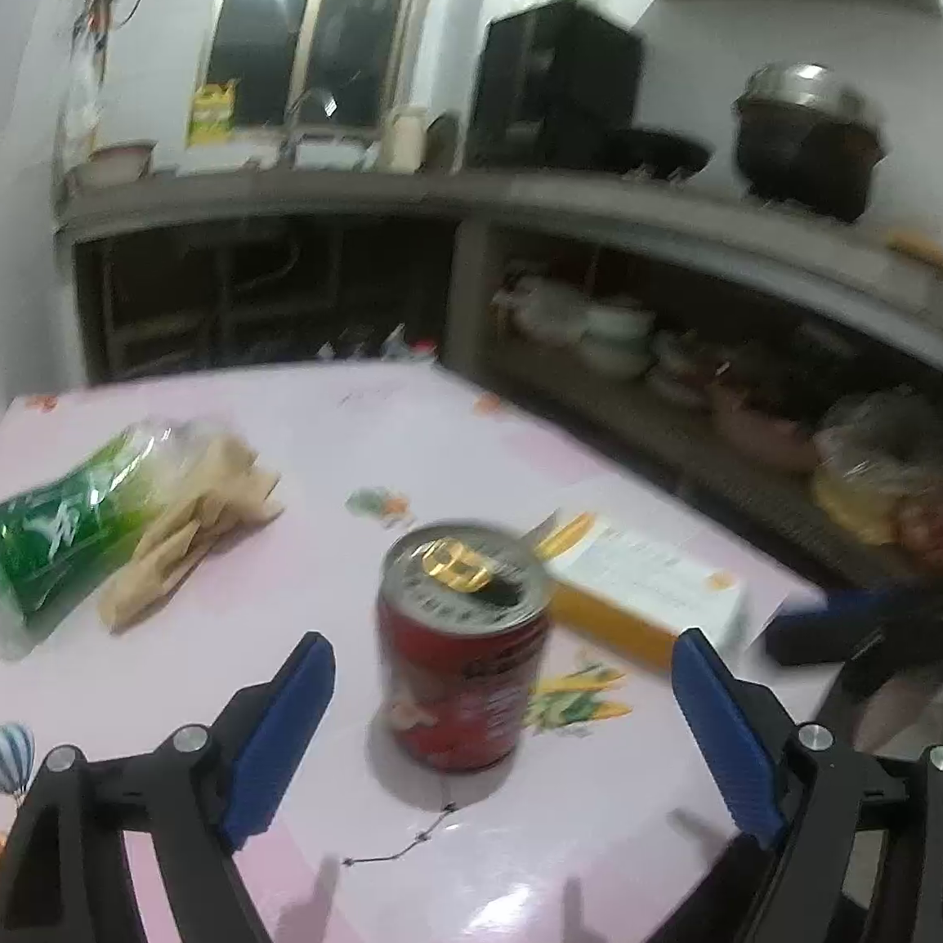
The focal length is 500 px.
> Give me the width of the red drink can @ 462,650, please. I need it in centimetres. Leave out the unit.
5.6
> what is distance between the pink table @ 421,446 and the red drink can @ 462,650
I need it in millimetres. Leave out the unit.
310
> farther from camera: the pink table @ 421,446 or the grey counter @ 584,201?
grey counter
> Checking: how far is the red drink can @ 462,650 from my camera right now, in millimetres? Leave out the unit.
151
